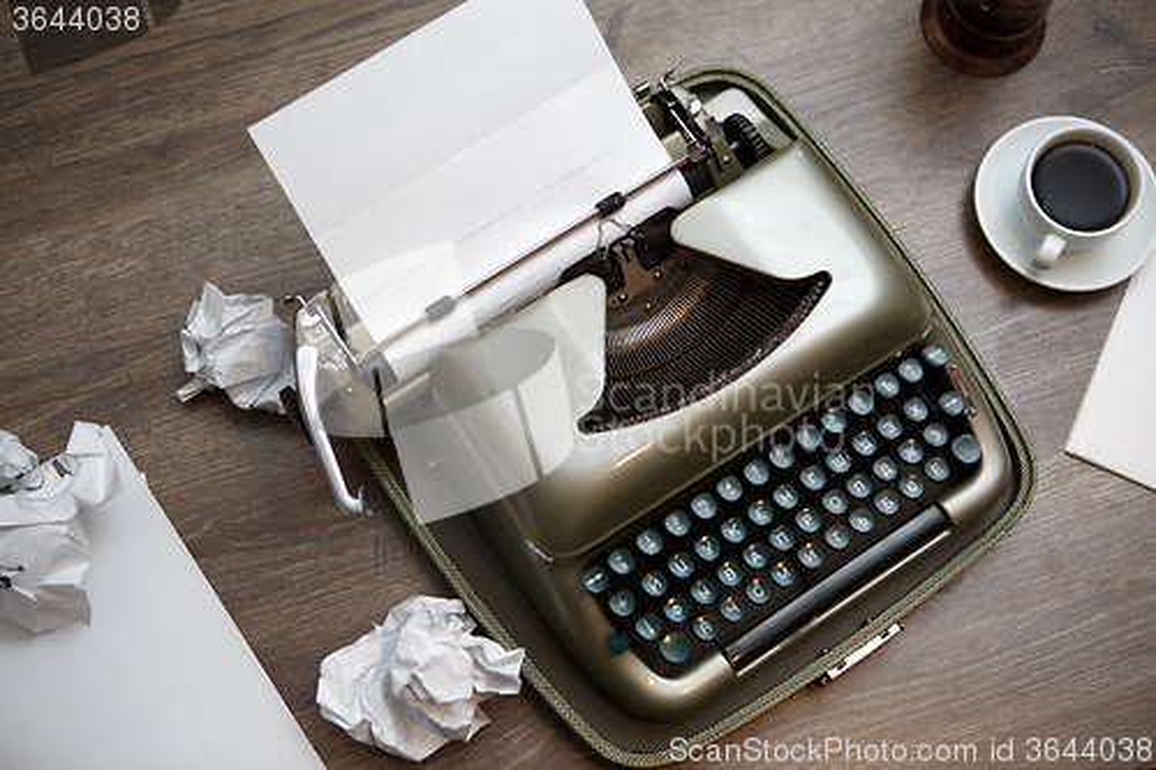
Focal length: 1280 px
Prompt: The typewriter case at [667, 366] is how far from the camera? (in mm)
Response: I'd say 742 millimetres.

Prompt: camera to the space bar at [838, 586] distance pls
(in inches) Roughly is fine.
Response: About 30 inches.

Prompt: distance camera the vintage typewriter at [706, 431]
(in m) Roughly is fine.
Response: Maybe 0.70 metres.

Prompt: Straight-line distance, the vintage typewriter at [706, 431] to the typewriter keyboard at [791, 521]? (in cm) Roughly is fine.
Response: ~10 centimetres

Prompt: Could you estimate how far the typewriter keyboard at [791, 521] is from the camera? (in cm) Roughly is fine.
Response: 76 centimetres from the camera.

